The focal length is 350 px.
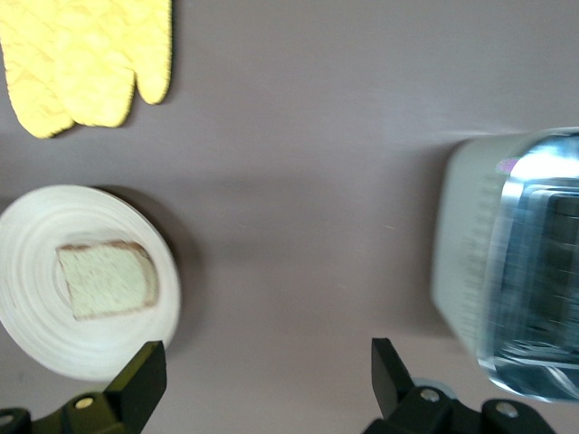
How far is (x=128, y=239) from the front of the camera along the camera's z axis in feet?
1.64

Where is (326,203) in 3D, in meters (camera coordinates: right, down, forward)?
(0.048, -0.020, 0.489)

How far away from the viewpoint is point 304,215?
0.49m

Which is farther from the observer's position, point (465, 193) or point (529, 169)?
point (465, 193)

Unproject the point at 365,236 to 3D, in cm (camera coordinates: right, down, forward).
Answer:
(10.3, 2.5, 49.2)

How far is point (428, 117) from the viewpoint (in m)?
0.45

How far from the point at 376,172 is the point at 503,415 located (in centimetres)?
40.3

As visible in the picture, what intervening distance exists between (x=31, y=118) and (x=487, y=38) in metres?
0.62

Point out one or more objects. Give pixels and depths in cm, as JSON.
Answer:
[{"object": "plate", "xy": [37, 344], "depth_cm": 54.5}, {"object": "bread", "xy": [107, 281], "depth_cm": 52.6}, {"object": "toaster", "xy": [516, 271], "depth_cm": 30.2}]

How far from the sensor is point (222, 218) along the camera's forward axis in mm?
509

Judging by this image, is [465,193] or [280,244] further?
[280,244]

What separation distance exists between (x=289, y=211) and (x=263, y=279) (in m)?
0.11

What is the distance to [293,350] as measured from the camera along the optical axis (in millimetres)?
537

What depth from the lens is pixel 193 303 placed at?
541 millimetres

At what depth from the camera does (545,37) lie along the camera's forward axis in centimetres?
42.3

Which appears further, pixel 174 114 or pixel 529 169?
pixel 174 114

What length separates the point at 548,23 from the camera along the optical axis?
41.9 centimetres

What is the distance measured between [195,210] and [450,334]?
1.352 ft
